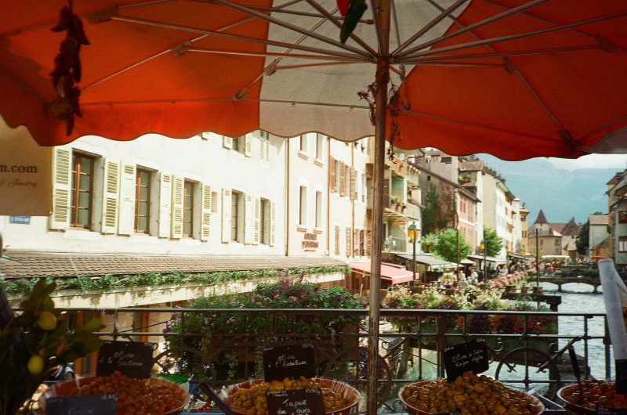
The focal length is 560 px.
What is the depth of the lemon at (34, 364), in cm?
161.8
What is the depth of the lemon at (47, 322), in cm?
169.5
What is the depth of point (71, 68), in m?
1.629
